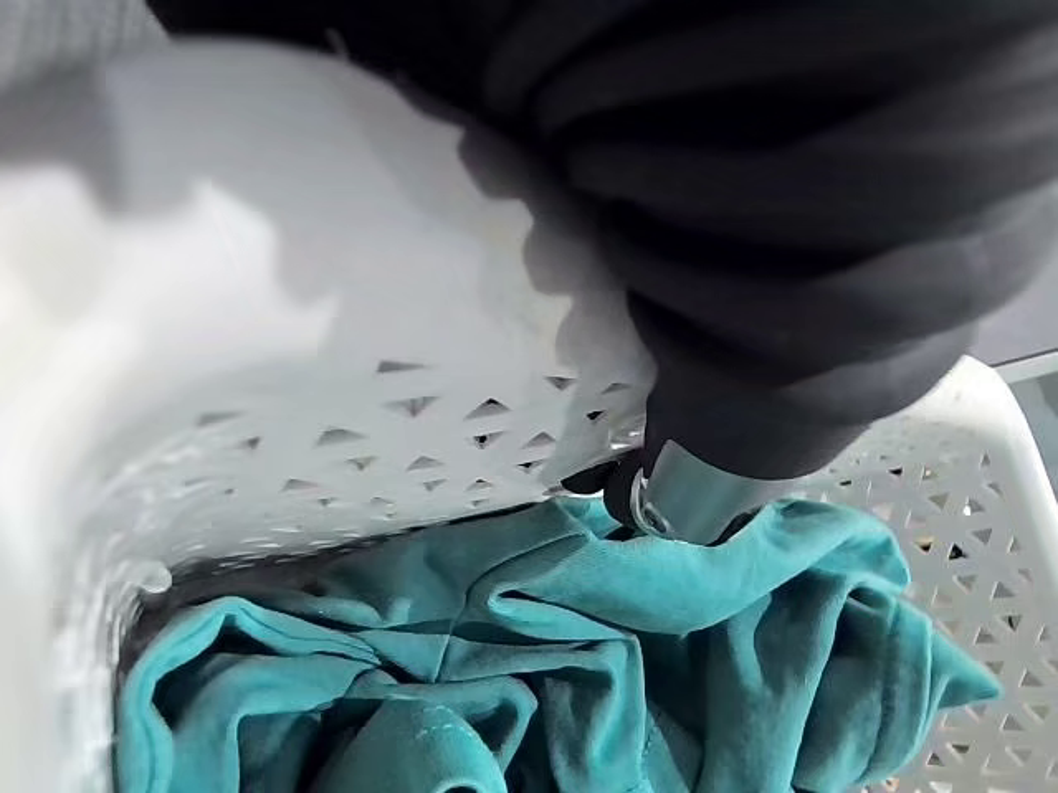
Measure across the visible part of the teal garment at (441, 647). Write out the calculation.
Physical span ≈ 21.0 cm
Edges: (149, 647), (956, 647)
Apparent span = 956 - 149 = 807 px
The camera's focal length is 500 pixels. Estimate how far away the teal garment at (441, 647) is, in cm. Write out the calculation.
Depth = focal length · physical span / apparent span = 500 · 21.0 / 807 = 13.0 cm
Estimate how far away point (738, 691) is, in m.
0.130
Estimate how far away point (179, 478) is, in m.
0.070
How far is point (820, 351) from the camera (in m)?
0.053
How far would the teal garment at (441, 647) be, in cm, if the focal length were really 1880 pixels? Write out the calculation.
Depth = focal length · physical span / apparent span = 1880 · 21.0 / 807 = 48.9 cm
